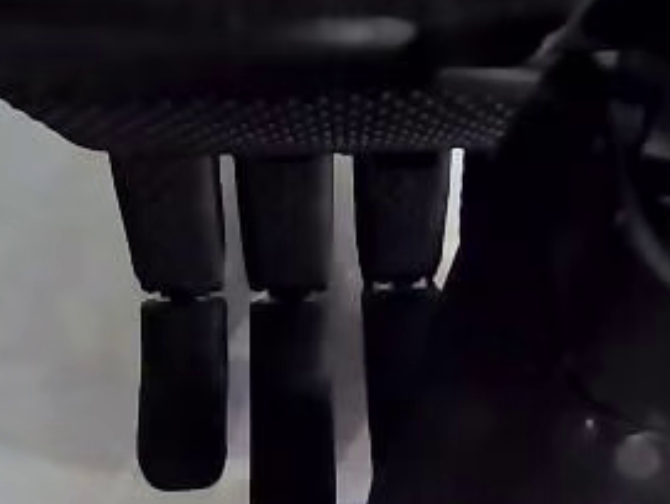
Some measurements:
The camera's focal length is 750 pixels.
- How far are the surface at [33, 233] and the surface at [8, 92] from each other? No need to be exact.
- 5 inches
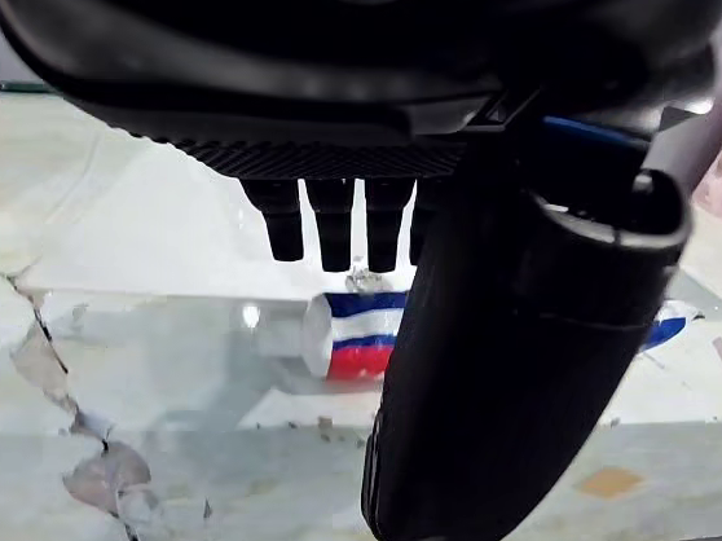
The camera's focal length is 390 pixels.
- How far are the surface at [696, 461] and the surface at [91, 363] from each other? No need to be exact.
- 13 inches
